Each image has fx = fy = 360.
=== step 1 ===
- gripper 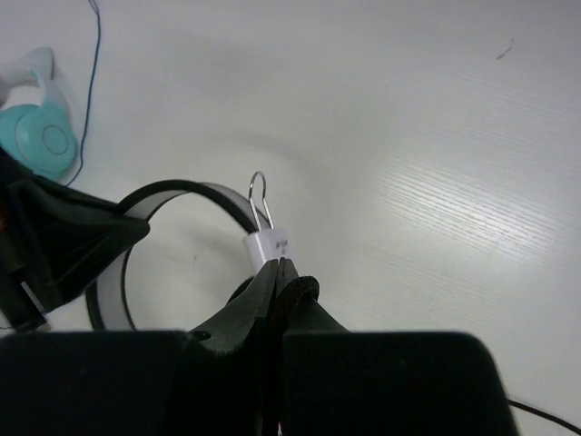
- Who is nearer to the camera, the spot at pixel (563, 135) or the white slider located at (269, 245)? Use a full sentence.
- Between the spot at pixel (563, 135) and the white slider located at (269, 245), the one that comes first in depth is the white slider located at (269, 245).
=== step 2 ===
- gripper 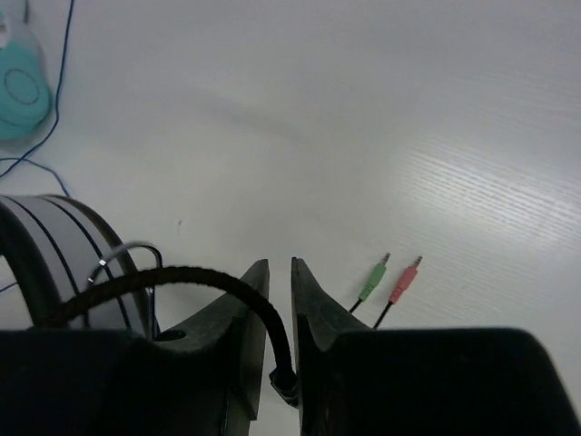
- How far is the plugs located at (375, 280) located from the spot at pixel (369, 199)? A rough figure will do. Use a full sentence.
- A straight line from the plugs located at (375, 280) to the spot at pixel (369, 199) would be 65 millimetres long.
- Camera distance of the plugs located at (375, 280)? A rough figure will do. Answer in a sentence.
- The distance between the camera and the plugs located at (375, 280) comes out to 286 millimetres.
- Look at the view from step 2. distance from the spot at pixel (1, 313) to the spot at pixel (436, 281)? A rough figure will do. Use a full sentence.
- A straight line from the spot at pixel (1, 313) to the spot at pixel (436, 281) would be 440 millimetres long.
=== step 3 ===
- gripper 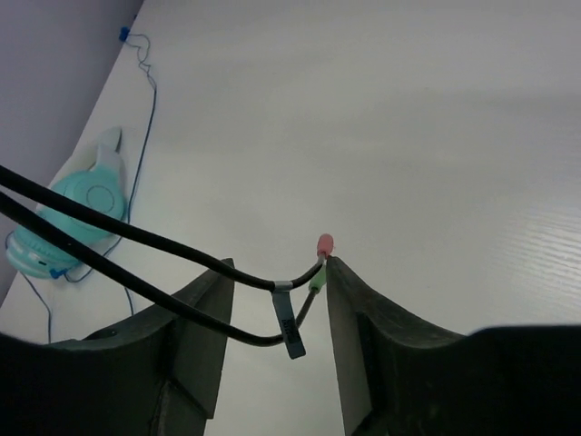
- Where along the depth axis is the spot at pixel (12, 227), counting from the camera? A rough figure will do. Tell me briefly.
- The depth of the spot at pixel (12, 227) is 599 millimetres.
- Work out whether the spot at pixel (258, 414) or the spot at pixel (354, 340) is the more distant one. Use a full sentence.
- Comparing the spot at pixel (258, 414) with the spot at pixel (354, 340), the object at greater depth is the spot at pixel (258, 414).
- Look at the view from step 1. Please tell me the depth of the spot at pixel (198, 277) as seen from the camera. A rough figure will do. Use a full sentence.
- The spot at pixel (198, 277) is at a depth of 392 millimetres.
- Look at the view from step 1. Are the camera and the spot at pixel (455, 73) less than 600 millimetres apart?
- Yes
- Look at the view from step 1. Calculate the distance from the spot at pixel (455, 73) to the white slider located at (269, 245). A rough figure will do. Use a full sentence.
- distance from the spot at pixel (455, 73) to the white slider located at (269, 245) is roughly 289 millimetres
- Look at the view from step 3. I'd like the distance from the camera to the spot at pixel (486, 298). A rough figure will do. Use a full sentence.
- Looking through the camera, the spot at pixel (486, 298) is about 215 millimetres away.
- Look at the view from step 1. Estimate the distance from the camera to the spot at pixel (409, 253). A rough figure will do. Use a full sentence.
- The camera sees the spot at pixel (409, 253) at a depth of 354 millimetres.
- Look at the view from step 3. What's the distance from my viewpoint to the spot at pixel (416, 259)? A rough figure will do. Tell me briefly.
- The depth of the spot at pixel (416, 259) is 244 millimetres.
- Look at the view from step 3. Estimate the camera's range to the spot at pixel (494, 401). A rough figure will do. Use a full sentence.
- The spot at pixel (494, 401) lies at roughly 34 millimetres from the camera.
